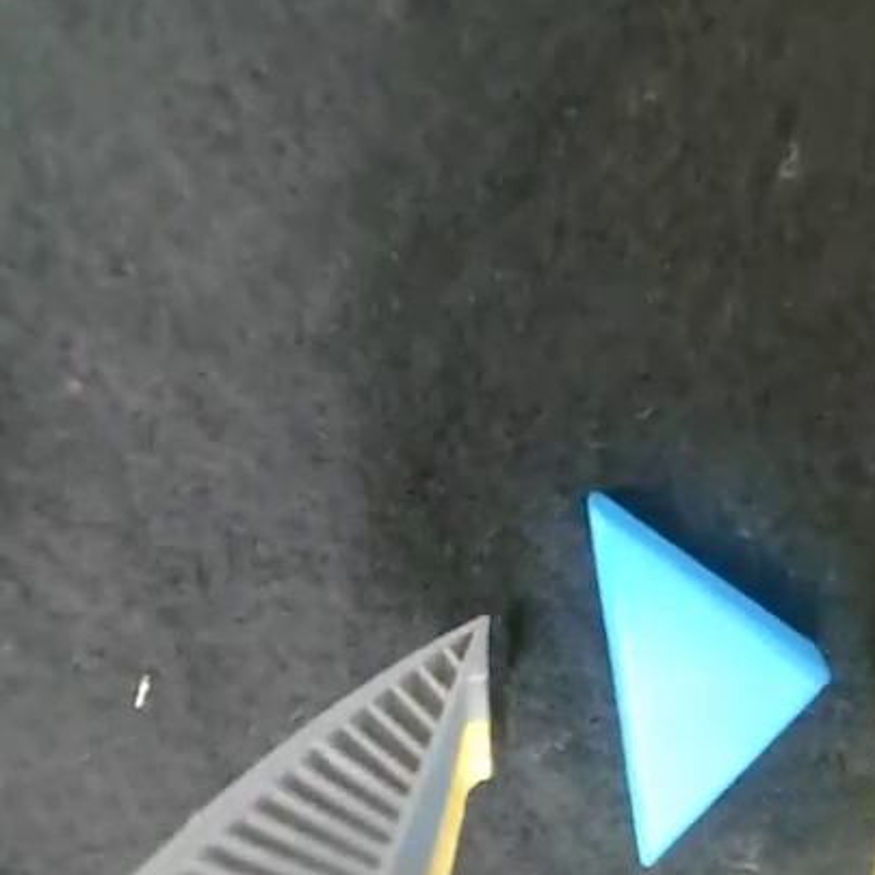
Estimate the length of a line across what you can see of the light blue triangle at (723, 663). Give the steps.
Actual size ~ 2.4 cm
Edge pixels: (610, 680), (818, 649)
Size in the image = sqrt((818 - 610)**2 + (680 - 649)**2) = 210 px
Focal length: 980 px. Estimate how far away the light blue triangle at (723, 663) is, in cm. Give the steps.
Distance from the camera = focal length * actual size / size in the image = 980 * 2.4 / 210 = 11.2 cm
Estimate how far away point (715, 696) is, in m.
0.113
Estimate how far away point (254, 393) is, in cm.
10.9
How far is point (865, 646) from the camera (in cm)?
11.7
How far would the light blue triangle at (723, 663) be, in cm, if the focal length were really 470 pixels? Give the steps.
Distance from the camera = focal length * actual size / size in the image = 470 * 2.4 / 210 = 5.4 cm
